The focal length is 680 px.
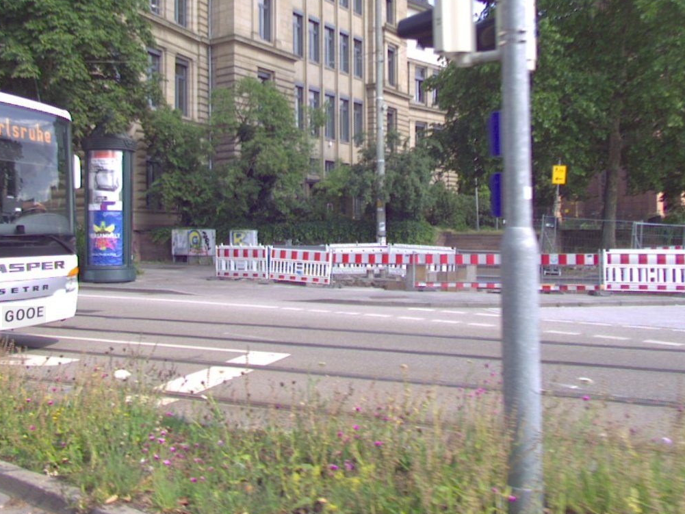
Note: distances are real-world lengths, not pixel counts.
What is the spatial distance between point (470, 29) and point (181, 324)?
838 cm

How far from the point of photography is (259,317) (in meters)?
11.6

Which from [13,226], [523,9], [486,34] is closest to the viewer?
[523,9]

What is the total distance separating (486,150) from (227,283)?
66.6 ft

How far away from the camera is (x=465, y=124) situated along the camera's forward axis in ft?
110

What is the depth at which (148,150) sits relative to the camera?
29.9 m

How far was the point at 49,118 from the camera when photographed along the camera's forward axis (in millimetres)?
8458

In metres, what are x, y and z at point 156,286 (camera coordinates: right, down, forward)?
(-5.38, 0.84, 19.32)

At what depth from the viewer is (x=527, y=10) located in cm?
292

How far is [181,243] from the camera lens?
28.7 meters

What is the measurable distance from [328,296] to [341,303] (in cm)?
88

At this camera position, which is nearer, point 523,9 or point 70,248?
point 523,9

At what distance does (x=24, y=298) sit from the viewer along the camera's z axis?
7.75 metres

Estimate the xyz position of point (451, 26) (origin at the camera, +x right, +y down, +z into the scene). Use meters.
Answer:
(0.48, -1.00, 3.05)

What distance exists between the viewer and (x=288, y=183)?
27.4 metres

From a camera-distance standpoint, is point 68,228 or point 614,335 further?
point 614,335

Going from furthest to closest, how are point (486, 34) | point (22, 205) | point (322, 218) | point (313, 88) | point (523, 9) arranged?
1. point (313, 88)
2. point (322, 218)
3. point (22, 205)
4. point (486, 34)
5. point (523, 9)

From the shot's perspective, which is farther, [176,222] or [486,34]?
[176,222]

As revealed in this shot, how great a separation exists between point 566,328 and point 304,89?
32.8m

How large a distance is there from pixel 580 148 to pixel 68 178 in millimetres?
24901

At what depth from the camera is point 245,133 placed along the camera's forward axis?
28638 mm

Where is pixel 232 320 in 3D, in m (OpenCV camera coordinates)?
(-1.84, 1.02, 11.23)

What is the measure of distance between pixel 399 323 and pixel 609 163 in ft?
108
